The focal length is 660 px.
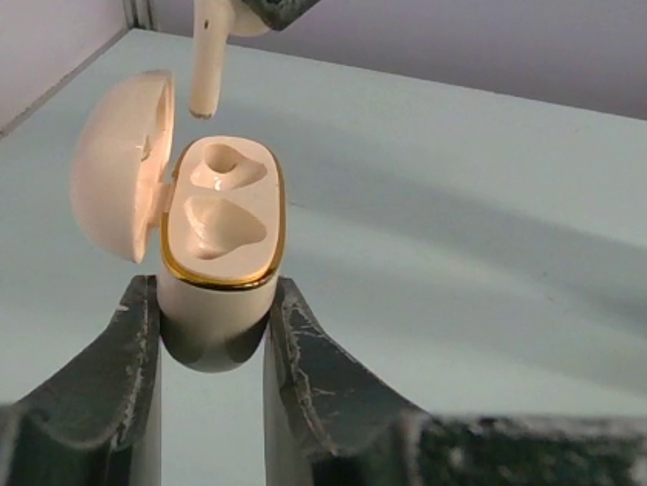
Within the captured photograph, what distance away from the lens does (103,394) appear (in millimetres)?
83

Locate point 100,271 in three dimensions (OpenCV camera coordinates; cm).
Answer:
(-17.9, 2.3, 51.4)

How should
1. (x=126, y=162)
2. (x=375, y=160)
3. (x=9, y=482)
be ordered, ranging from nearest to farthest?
(x=9, y=482), (x=126, y=162), (x=375, y=160)

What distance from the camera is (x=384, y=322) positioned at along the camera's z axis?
0.496 m

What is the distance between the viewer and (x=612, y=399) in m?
0.463

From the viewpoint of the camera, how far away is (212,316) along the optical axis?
0.372 ft

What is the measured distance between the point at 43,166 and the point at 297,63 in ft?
1.021

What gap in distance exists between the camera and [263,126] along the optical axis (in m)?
0.662

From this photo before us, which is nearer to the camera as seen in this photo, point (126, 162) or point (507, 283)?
point (126, 162)

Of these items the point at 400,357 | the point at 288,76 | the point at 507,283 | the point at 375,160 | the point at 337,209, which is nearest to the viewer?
the point at 400,357

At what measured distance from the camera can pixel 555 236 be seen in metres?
0.569

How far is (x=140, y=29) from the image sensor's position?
858 millimetres

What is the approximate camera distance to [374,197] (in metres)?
0.595

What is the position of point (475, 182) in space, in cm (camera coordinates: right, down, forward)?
(13.4, -5.5, 61.5)

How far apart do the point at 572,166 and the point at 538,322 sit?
0.646ft

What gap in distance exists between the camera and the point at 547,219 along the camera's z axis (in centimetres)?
58.5

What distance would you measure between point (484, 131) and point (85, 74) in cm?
44.2

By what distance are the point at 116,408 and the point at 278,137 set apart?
1.928ft

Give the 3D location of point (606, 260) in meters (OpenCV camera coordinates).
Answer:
(0.219, 0.013, 0.553)

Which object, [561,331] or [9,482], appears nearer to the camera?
[9,482]

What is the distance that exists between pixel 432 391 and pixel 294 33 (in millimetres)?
510

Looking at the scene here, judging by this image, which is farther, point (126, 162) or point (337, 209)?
point (337, 209)
